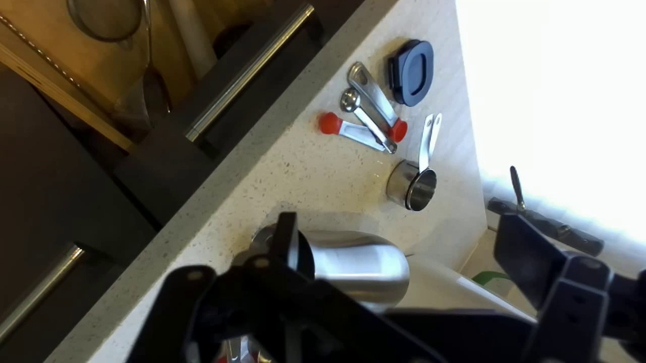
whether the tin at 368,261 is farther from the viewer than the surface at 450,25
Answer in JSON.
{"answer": false}
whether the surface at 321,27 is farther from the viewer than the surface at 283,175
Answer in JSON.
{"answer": true}
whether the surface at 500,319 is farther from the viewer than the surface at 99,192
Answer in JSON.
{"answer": false}
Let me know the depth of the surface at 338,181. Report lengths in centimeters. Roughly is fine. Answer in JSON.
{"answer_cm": 37}
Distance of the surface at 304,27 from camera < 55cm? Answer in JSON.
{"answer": true}
